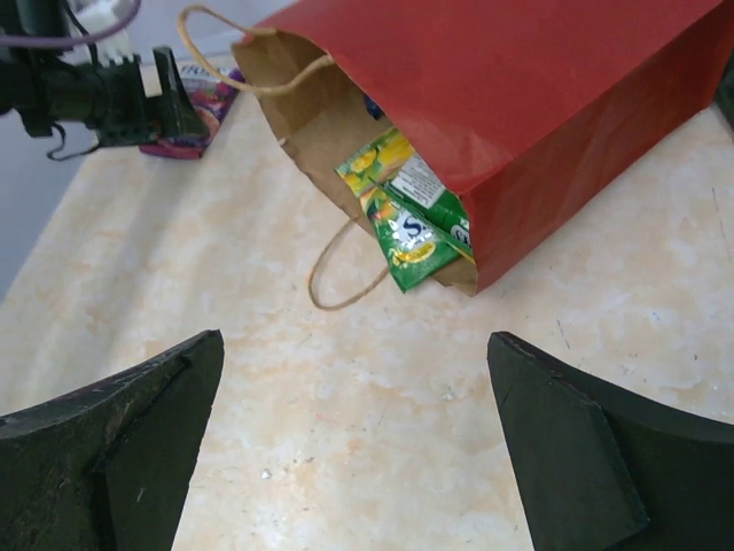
- With respect to the picture, does the green packet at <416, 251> head down or up to reach the bag at <529, 100>?
- up
- The green packet is where the bag at <529, 100> needs to go. Does it have to move closer to the camera or farther from the camera?
- farther
- Looking at this image, is the bag at <529, 100> to the left of the gripper? Answer yes or no.
- no
- If the gripper moves to the left, does it get farther from the green packet? Answer yes or no.
- yes
